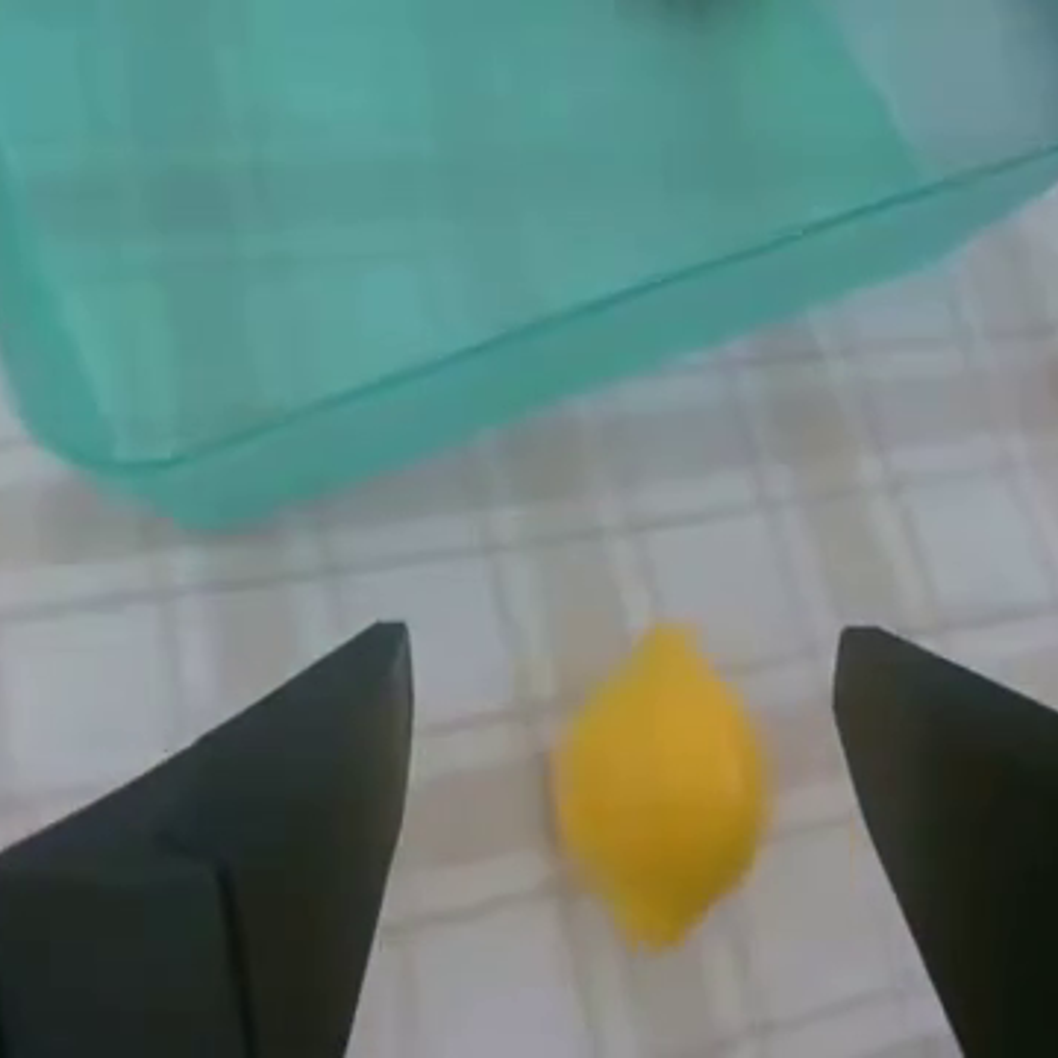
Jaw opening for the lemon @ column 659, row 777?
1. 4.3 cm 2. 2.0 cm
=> 1
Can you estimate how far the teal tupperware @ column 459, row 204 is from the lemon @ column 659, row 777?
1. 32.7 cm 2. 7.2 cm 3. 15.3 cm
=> 3
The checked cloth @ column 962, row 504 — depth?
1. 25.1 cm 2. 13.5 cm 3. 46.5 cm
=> 1
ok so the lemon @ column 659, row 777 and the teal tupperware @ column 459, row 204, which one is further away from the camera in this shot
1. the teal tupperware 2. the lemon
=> 1
